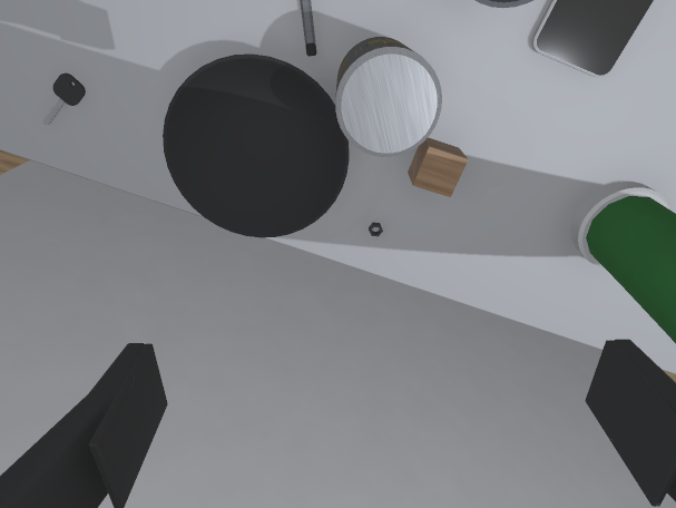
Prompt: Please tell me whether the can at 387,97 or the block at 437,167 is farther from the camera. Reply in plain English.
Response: Of the pair the can at 387,97 and the block at 437,167, the one farther out is the block.

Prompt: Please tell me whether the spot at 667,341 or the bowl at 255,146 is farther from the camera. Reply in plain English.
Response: Of the pair the spot at 667,341 and the bowl at 255,146, the one farther out is the spot at 667,341.

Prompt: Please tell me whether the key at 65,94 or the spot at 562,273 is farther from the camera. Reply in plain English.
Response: Of the pair the key at 65,94 and the spot at 562,273, the one farther out is the spot at 562,273.

